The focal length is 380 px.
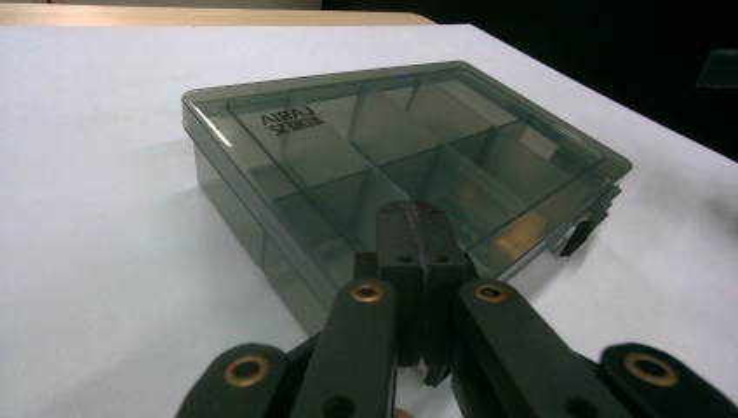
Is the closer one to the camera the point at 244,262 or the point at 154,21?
the point at 244,262

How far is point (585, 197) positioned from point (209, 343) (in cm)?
17.4

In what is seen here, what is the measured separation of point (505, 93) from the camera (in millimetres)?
247

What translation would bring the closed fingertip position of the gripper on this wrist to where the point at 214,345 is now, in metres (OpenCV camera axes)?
(-0.063, 0.039, 0.016)

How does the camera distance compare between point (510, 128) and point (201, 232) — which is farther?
point (510, 128)

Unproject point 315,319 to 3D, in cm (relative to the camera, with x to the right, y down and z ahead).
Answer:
(-1.7, 3.6, 12.3)

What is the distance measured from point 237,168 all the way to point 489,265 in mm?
93

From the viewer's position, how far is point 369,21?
51.5cm

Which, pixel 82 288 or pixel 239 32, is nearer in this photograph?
pixel 82 288

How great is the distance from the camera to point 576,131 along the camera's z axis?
0.740 feet

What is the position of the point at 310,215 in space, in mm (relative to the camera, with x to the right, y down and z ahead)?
(-20, 2, 130)

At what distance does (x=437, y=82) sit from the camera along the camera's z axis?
256 mm

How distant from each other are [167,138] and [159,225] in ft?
0.209

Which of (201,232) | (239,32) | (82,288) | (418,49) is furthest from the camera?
(418,49)

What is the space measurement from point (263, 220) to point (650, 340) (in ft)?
0.623

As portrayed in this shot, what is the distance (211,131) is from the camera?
0.145 m

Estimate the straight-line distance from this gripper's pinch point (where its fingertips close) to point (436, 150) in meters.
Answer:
0.081

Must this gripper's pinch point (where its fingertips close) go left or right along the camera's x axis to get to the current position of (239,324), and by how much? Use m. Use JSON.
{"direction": "left", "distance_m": 0.057}

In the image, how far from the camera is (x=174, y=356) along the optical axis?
0.124 metres

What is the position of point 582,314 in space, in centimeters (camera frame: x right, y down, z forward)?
(10.4, 5.1, 18.3)

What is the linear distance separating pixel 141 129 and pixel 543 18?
888 millimetres

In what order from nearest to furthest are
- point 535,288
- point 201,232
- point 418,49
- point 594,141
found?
point 201,232, point 535,288, point 594,141, point 418,49

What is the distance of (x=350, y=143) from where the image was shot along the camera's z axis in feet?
0.551

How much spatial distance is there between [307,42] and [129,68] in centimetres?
15.6

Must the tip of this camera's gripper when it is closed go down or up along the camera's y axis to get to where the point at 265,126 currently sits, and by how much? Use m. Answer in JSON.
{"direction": "up", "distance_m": 0.043}

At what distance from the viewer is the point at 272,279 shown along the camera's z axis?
0.148 m

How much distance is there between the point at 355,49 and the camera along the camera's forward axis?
0.363 metres
